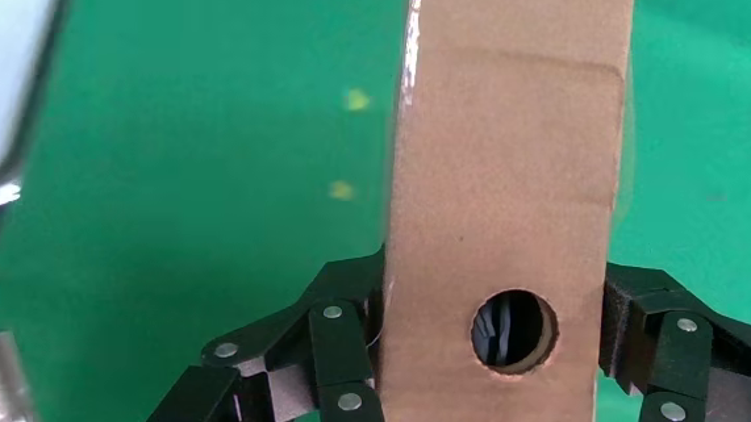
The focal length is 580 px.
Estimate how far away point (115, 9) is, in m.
0.36
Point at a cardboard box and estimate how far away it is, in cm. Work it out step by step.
Position in the image: (510, 104)
Opposite edges: (391, 202), (609, 222)
Size in the image = √((609 - 391)² + (222 - 202)²) = 219 px
Actual size ≈ 4.8 cm
Depth = focal length · actual size / size in the image = 580 · 4.8 / 219 = 12.7 cm
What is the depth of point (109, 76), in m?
0.36
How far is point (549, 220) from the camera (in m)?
0.12
